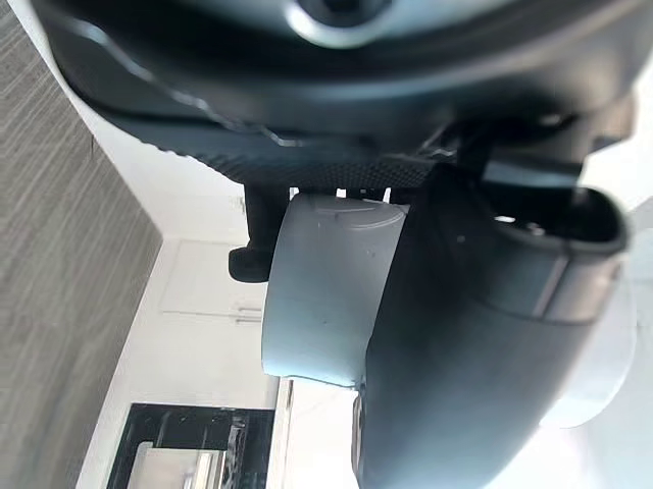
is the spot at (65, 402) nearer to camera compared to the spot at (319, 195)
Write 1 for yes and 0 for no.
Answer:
0
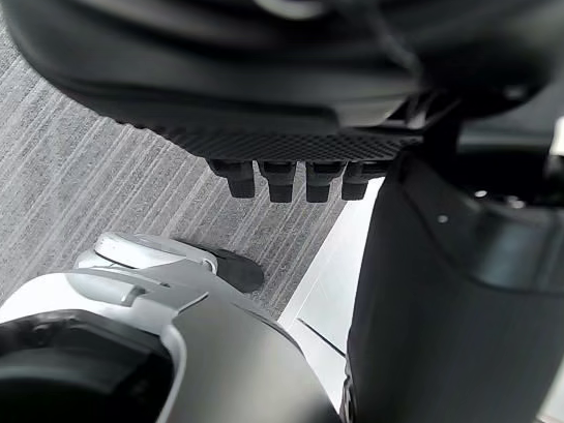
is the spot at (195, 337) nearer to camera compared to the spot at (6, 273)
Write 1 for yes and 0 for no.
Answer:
1
